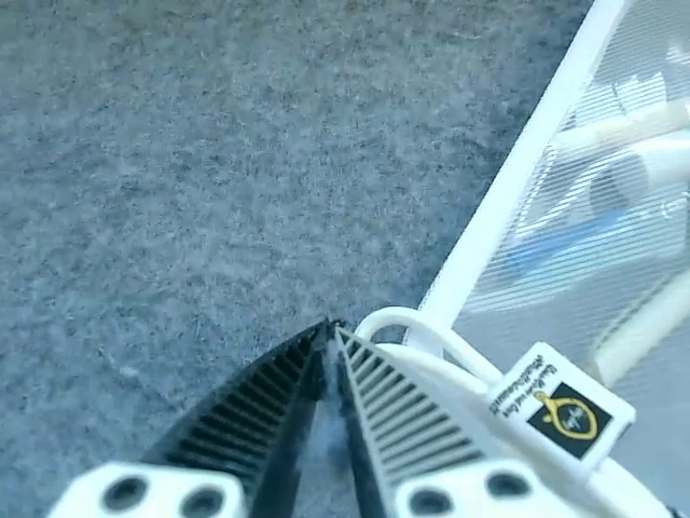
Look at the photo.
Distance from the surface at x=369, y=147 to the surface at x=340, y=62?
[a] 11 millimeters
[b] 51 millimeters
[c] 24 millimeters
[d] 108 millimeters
[b]
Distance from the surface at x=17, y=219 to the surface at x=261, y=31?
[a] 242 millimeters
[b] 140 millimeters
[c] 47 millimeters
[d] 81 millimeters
[b]
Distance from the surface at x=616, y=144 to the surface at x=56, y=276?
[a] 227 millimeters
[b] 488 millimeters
[a]
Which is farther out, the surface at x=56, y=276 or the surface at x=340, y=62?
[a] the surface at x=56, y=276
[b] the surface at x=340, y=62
[b]
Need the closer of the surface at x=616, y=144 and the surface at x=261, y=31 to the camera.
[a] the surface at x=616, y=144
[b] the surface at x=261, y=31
[a]
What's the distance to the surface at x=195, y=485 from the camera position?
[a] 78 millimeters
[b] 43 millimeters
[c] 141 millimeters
[a]
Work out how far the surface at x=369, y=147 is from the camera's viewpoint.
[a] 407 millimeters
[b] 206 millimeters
[b]
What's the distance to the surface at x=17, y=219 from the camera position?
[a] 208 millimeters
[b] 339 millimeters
[a]
